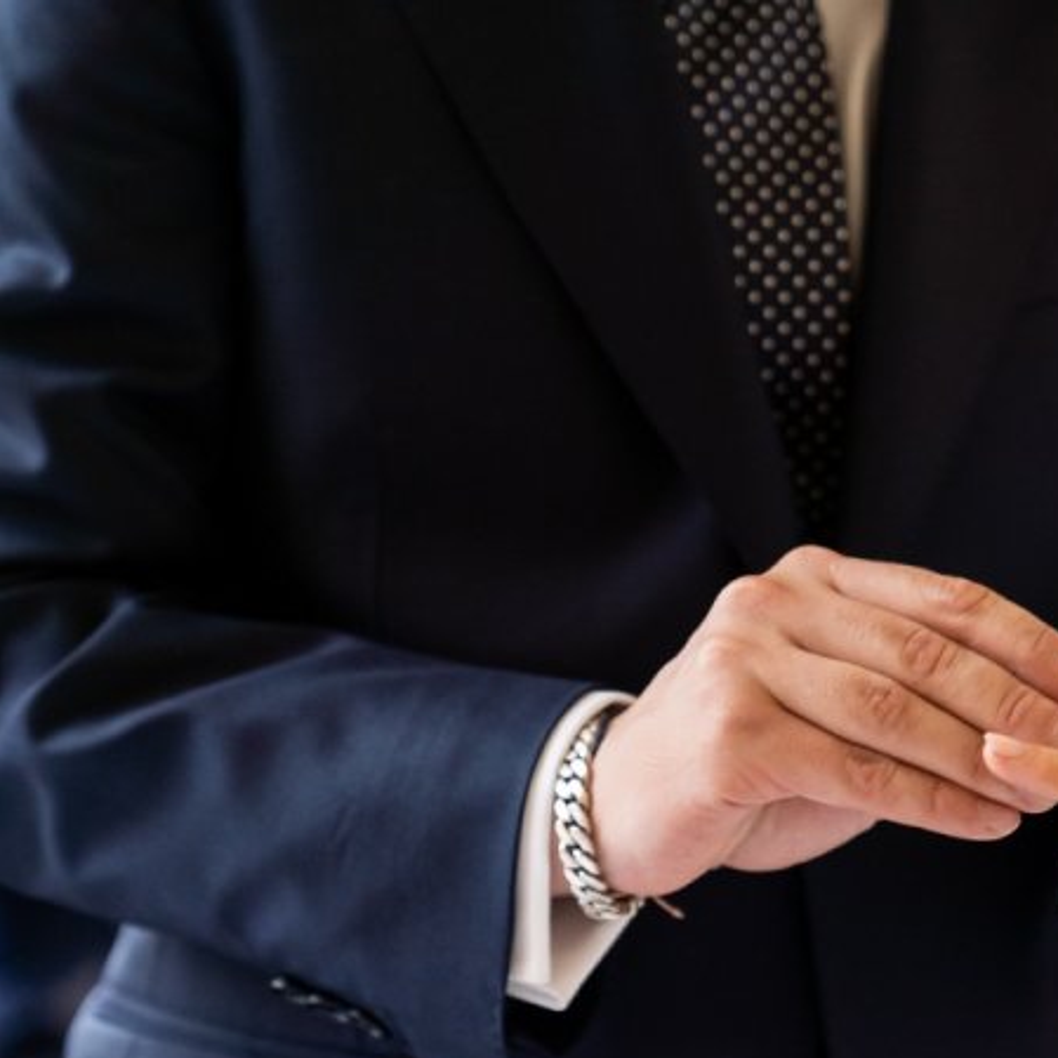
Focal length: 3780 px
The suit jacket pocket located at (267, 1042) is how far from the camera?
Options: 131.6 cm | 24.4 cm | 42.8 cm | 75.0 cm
131.6 cm
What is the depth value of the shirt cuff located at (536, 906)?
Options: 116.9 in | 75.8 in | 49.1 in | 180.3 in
49.1 in
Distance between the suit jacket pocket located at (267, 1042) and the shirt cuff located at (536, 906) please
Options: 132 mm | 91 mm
132 mm
